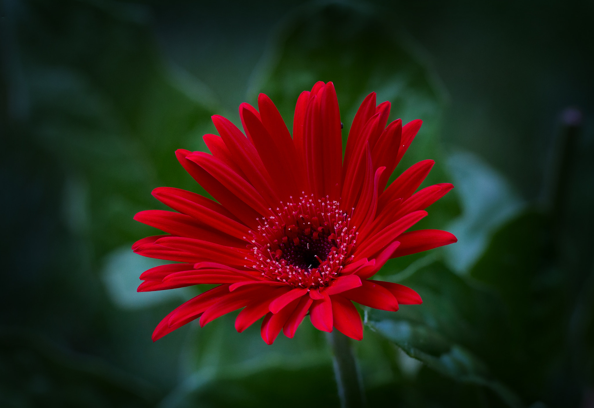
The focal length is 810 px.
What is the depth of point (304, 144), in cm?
22.0
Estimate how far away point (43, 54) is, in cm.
34.6
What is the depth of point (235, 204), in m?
0.23
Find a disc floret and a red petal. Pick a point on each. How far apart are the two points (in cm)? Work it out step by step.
Disc floret: pixel (304, 243), depth: about 23.8 cm
Red petal: pixel (332, 143), depth: about 22.2 cm
Gap in the image plane: about 2.9 cm
Depth gap = 23.8 - 22.2 = 1.6 cm
Total distance = sqrt(gap in the image plane^2 + depth gap^2) = sqrt(2.9^2 + 1.6^2) = 3.3 cm
